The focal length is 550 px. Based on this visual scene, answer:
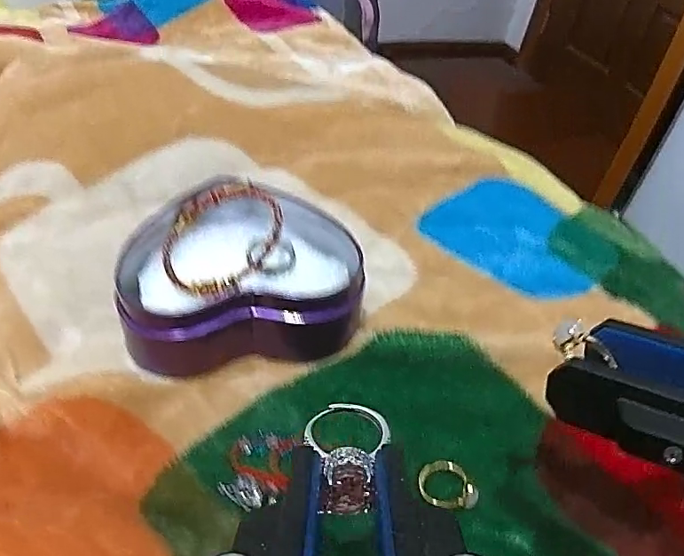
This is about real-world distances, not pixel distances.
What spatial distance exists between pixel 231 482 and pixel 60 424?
64 mm

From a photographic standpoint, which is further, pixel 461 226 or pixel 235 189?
pixel 461 226

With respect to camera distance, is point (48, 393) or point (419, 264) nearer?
point (48, 393)

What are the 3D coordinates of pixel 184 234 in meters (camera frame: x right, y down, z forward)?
(-0.073, -0.021, 0.246)

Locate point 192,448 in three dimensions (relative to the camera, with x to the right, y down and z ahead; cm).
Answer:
(-5.4, 6.1, 18.4)

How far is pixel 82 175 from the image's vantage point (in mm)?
279

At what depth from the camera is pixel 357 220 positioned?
0.29 meters

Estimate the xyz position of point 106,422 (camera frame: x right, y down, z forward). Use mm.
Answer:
(-85, 50, 179)

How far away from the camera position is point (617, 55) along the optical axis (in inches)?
65.86

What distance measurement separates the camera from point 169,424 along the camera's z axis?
0.19m

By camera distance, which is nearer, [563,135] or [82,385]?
[82,385]

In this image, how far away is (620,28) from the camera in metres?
1.63

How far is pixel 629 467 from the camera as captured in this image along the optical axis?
0.19 metres

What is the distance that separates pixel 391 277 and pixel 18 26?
612 millimetres

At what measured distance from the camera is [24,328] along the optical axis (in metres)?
0.21

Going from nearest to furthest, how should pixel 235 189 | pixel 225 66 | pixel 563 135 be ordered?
pixel 235 189, pixel 225 66, pixel 563 135

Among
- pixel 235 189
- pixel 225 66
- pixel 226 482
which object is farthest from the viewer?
pixel 225 66

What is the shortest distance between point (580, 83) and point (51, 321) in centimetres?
210.1

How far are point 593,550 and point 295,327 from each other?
0.468 feet

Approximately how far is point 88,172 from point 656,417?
291 mm

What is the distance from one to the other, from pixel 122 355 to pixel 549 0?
2.22 m

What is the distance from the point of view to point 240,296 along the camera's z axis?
0.649ft

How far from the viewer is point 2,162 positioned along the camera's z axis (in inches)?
10.54
